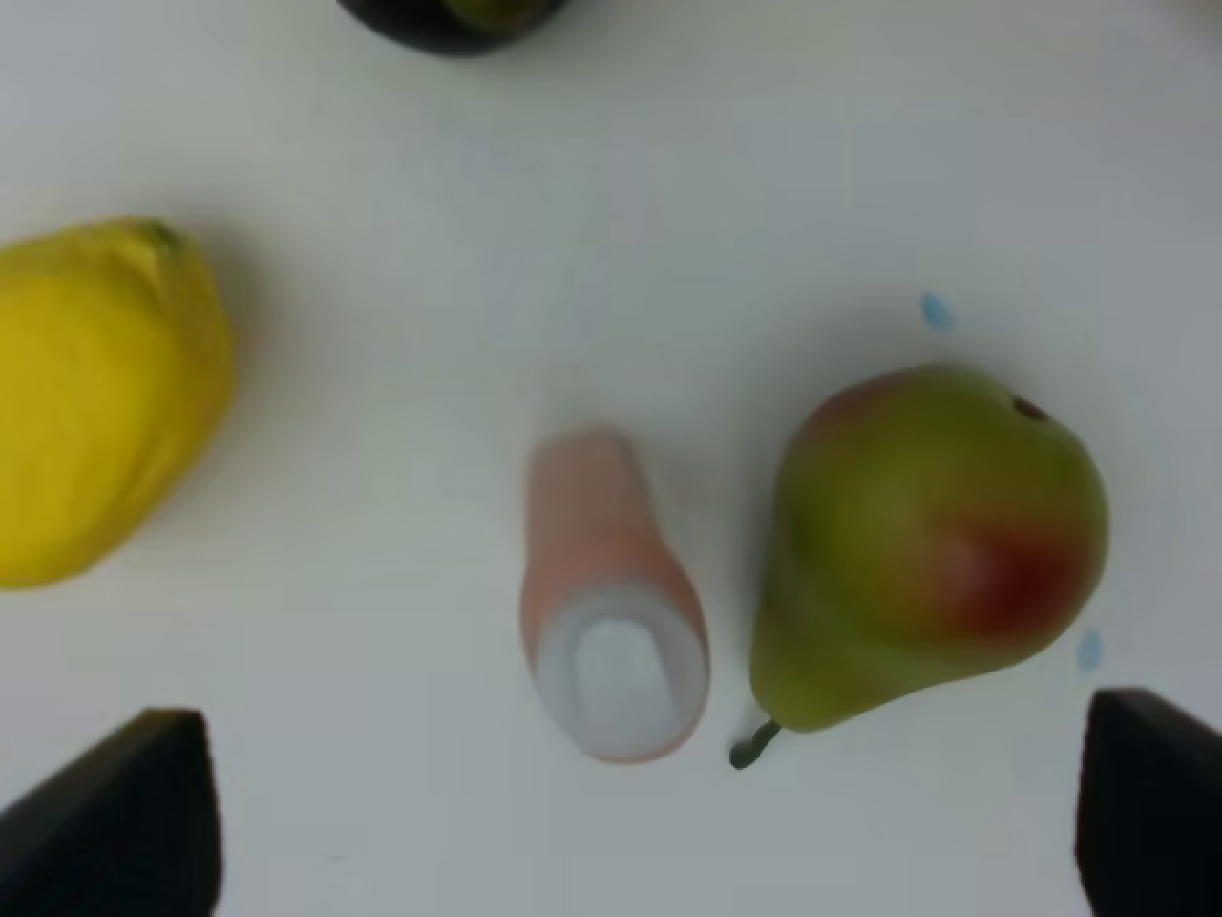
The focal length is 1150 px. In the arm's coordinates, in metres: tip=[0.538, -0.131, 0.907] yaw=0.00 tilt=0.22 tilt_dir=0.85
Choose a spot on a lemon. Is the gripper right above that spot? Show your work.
Lemon: pixel (117, 339)
Going straight down, the gripper lands at: (523, 432)
Error right in the image: about -0.080 m
Error up in the image: about 0.032 m
Image right, in the arm's axes = (cos(yaw), sin(yaw)) = (cos(0.00), sin(0.00)) = (1.000, 0.000)
Image up, in the arm's axes = (-sin(yaw), cos(yaw)) = (0.000, 1.000)
Move = error right * image right + error up * image up = -0.080 * (1.000, 0.000) + 0.032 * (0.000, 1.000) = (-0.080, 0.032) m
Goal = tip + move = (0.538, -0.131) + (-0.080, 0.032) = (0.458, -0.099) m
Length of the move = sqrt((-0.080)^2 + 0.032^2) = 0.086 m
Lined up (within 0.02 m)? 0.086 >= 0.02, so no
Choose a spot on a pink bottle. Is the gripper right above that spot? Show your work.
Pink bottle: pixel (613, 621)
Going straight down, the gripper lands at: (523, 432)
Error right in the image: about 0.007 m
Error up in the image: about -0.011 m
Image right, in the arm's axes = (cos(yaw), sin(yaw)) = (cos(0.00), sin(0.00)) = (1.000, 0.000)
Image up, in the arm's axes = (-sin(yaw), cos(yaw)) = (0.000, 1.000)
Move = error right * image right + error up * image up = 0.007 * (1.000, 0.000) + (-0.011) * (0.000, 1.000) = (0.007, -0.011) m
Goal = tip + move = (0.538, -0.131) + (0.007, -0.011) = (0.545, -0.142) m
Length of the move = sqrt(0.007^2 + (-0.011)^2) = 0.013 m
Lined up (within 0.02 m)? 0.013 < 0.02, so yes
